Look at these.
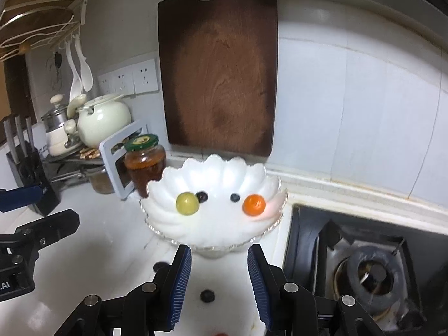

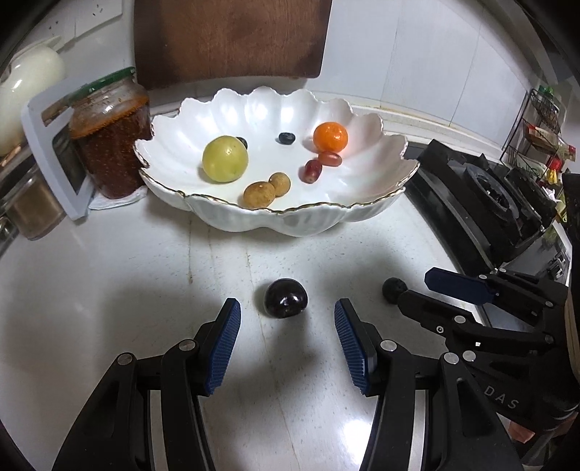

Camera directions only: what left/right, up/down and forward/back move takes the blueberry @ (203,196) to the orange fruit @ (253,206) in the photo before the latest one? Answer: 0.101m to the right, then 0.019m down, then 0.051m back.
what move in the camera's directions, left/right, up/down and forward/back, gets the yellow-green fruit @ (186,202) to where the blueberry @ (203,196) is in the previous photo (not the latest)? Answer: 0.029m to the right, then 0.011m up, then 0.039m forward.
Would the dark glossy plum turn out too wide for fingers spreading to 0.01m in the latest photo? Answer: Yes.
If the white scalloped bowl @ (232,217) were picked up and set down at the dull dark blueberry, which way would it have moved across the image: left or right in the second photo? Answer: Right.
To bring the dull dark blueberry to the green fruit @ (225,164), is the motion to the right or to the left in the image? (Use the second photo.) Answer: Left.
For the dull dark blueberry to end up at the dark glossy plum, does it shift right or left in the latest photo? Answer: Left.
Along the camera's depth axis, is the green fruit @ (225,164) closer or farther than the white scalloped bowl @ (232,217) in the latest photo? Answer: Farther.
